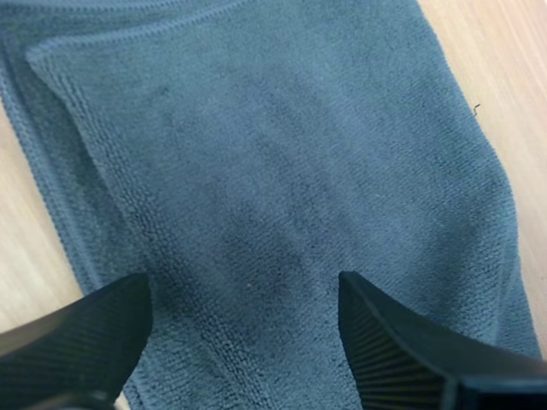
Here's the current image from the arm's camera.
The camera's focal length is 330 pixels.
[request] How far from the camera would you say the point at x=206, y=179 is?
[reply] The depth is 13.1 cm.
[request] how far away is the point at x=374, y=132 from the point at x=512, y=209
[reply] roughly 9.4 cm
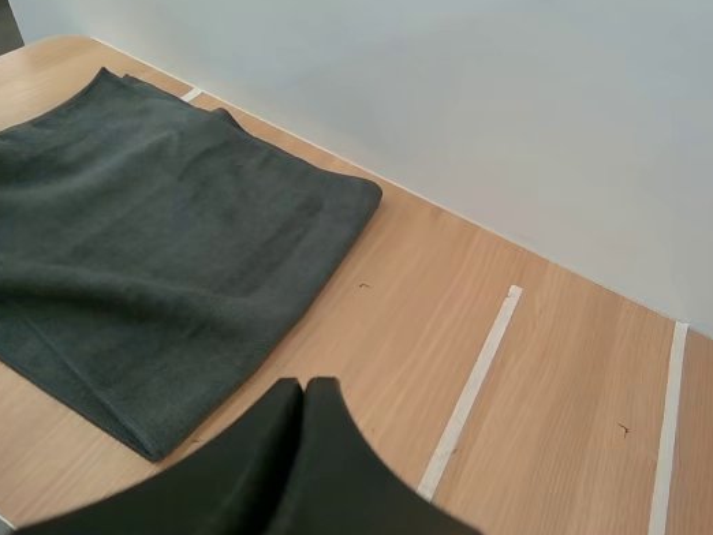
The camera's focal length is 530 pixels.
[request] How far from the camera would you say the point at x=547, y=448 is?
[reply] The depth is 41.8 cm.
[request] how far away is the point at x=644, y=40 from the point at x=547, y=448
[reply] roughly 32.0 cm
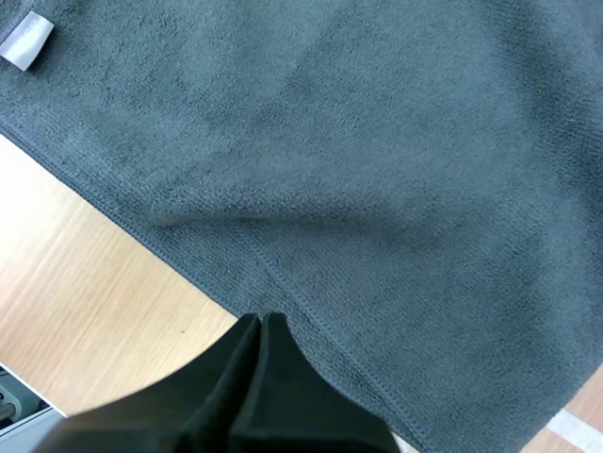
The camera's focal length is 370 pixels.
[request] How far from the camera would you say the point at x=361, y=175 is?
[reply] The depth is 19.0 cm.
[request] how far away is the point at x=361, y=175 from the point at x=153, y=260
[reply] roughly 12.4 cm
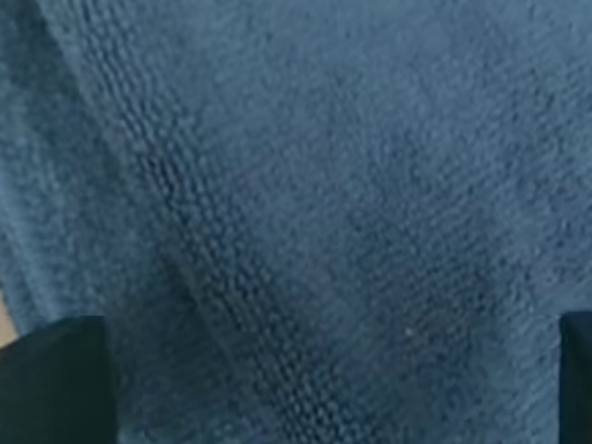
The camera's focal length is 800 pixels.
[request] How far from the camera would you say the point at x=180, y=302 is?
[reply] The depth is 13.2 cm.
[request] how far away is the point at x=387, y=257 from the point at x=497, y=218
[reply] roughly 2.3 cm
